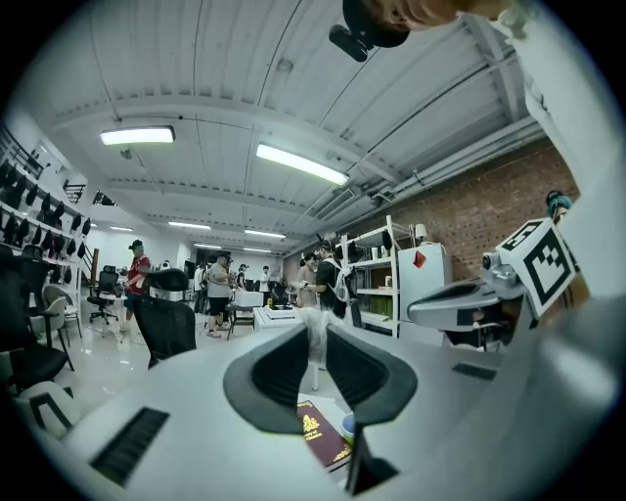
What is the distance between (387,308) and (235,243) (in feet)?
14.93

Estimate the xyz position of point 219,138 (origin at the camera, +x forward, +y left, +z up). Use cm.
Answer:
(147.8, 124.1, 151.2)

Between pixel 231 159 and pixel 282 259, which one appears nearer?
pixel 231 159

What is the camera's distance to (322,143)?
4.856 ft

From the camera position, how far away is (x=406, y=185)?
5.944 feet

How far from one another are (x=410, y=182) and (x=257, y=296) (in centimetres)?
311.4

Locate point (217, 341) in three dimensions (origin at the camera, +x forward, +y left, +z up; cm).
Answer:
(214.5, 171.7, -162.0)

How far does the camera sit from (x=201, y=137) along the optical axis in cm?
139.1

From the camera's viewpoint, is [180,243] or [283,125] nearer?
[283,125]

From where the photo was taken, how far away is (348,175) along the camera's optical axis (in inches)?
70.60

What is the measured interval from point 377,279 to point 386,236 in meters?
1.22

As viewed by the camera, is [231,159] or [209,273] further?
[209,273]

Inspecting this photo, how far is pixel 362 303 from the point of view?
265.3 cm

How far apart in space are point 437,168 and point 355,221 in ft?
6.35

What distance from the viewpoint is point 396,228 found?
72.79 inches

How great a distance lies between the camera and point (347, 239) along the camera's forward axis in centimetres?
259.4

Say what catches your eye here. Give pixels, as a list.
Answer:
- book (318, 433)

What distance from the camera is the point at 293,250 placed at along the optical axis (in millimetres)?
4638
